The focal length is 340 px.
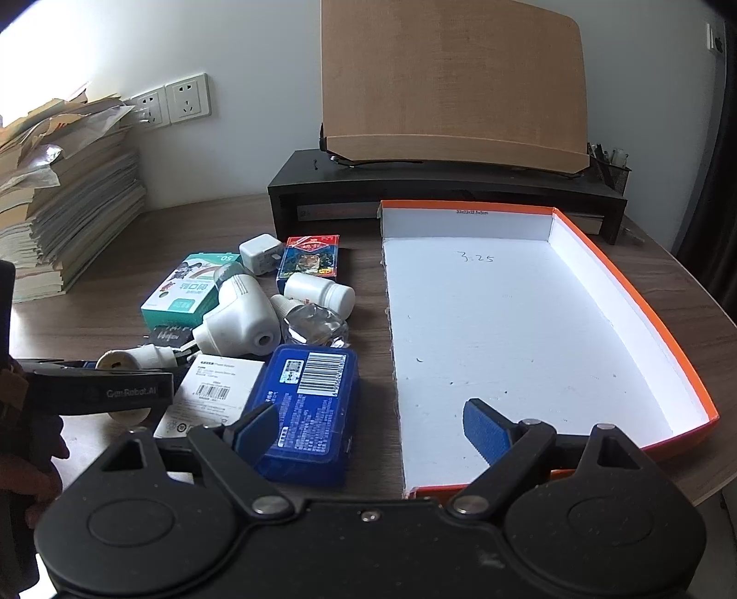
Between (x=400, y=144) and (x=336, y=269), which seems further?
(x=400, y=144)

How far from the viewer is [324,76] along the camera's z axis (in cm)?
36.2

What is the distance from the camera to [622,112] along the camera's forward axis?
1.484 ft

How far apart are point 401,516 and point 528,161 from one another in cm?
48.0

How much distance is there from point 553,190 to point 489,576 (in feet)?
1.47

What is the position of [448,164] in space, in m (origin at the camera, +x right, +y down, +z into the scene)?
(0.103, -0.209, 0.412)

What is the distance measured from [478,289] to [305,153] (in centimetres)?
35.5

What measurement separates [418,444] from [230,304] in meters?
0.17

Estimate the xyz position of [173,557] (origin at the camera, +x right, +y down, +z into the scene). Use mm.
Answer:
(-31, 37, 37)

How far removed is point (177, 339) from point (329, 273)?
15.4cm

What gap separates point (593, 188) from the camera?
0.39 meters

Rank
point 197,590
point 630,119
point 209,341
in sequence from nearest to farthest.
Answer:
point 197,590 → point 209,341 → point 630,119

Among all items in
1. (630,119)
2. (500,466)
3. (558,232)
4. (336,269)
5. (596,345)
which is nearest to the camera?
(500,466)

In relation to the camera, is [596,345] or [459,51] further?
[459,51]

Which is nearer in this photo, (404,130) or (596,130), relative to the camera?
(404,130)

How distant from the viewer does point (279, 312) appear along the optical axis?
27.4cm

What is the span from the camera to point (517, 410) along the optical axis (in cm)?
22.0

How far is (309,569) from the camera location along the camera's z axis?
0.04 m

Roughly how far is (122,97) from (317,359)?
66.3 centimetres

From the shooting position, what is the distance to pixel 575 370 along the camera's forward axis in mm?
244

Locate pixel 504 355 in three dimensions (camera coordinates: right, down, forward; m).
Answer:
(0.107, 0.026, 0.261)

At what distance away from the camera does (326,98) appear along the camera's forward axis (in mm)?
377

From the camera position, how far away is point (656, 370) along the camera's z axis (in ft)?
0.70
